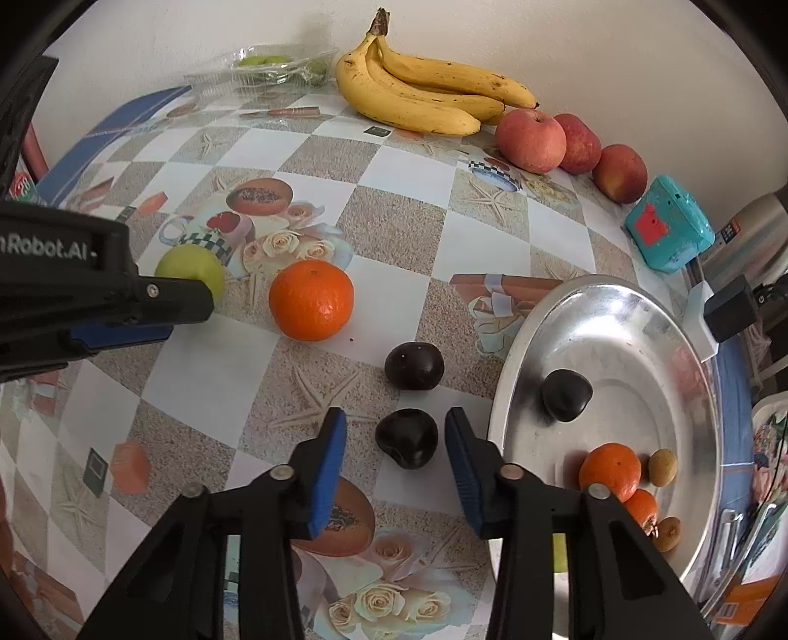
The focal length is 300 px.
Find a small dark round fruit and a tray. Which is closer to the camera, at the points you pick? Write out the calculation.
Small dark round fruit: at (406, 434), depth ≈ 11.9 cm
Tray: at (595, 325), depth ≈ 17.1 cm
Depths: 11.9 < 17.1
Closer: small dark round fruit
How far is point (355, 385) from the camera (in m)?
0.14
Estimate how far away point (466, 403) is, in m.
0.15
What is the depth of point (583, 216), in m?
0.23
